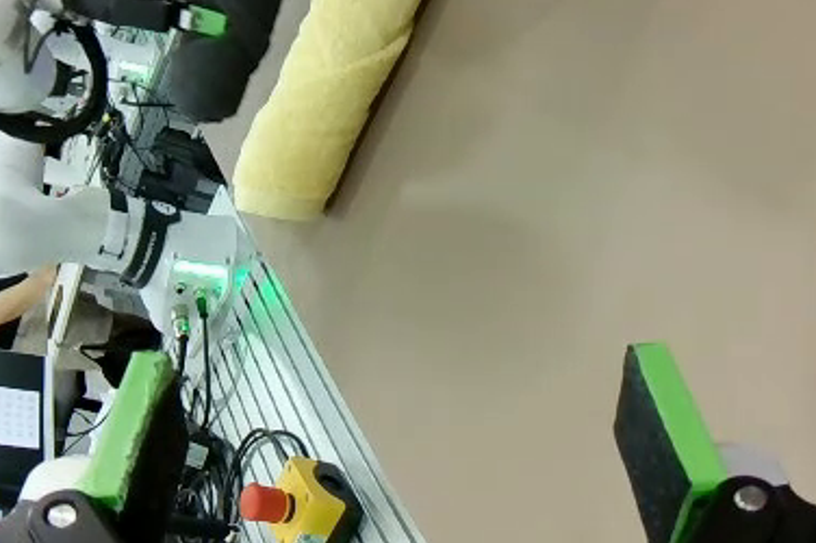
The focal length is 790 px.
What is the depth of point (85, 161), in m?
2.415
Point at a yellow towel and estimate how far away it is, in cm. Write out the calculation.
Position in the image: (354, 33)
Endpoints: (283, 65), (370, 104)
Span in the image = √((370 - 283)² + (104 - 65)²) = 95 px
Physical span ≈ 7.2 cm
Distance = focal length · physical span / span in the image = 790 · 7.2 / 95 = 59.9 cm
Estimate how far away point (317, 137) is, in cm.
57.3
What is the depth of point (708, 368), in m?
0.300
